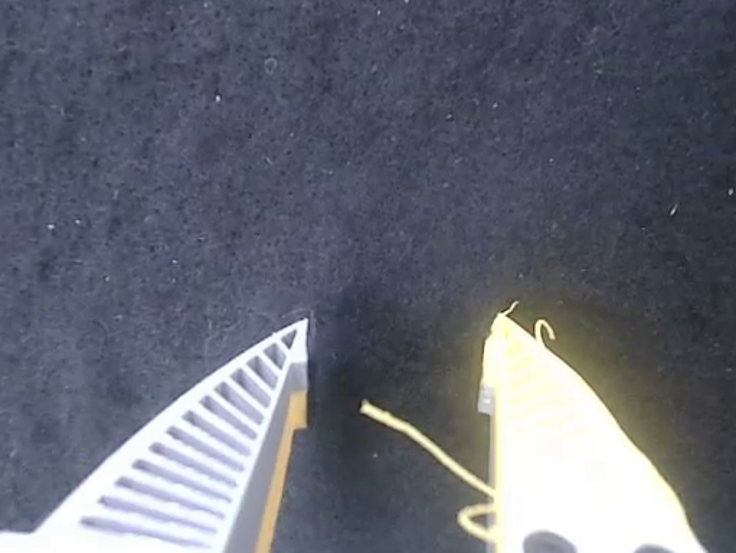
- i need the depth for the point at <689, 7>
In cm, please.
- 14.0cm, roughly.
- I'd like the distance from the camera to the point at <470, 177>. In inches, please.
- Estimated at 5.6in.
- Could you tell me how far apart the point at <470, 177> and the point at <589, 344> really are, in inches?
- About 1.7in apart.
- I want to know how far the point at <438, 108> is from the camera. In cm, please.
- Depth: 14.2cm.
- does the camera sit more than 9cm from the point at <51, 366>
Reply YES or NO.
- YES
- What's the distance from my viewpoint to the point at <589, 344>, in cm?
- 14.1cm from the camera.
